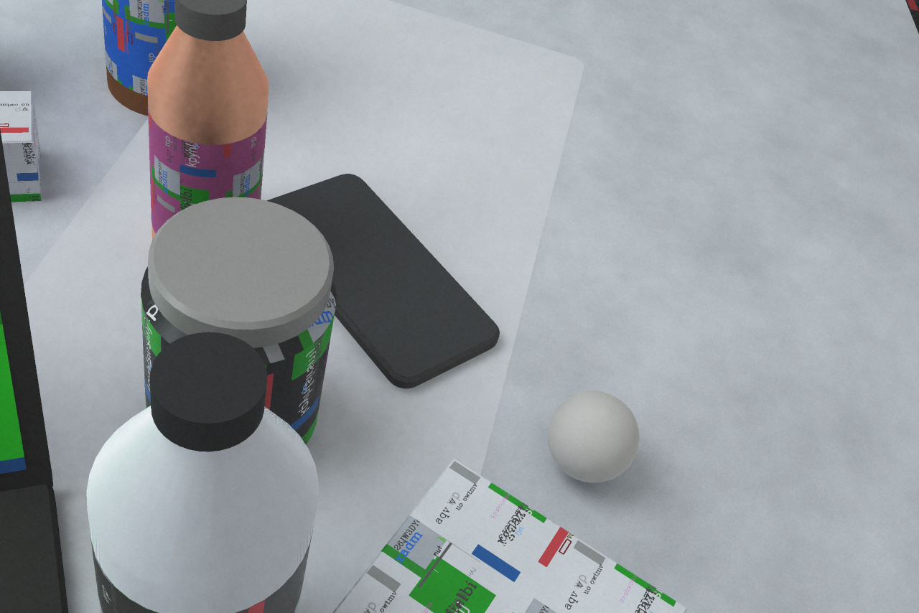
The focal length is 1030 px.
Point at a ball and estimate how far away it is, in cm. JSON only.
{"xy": [593, 436], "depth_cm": 46.3}
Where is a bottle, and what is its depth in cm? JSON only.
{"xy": [202, 492], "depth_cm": 27.9}
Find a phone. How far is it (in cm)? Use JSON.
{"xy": [392, 285], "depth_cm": 54.0}
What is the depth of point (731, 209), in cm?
65.3
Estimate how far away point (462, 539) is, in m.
0.406
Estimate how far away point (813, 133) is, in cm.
72.8
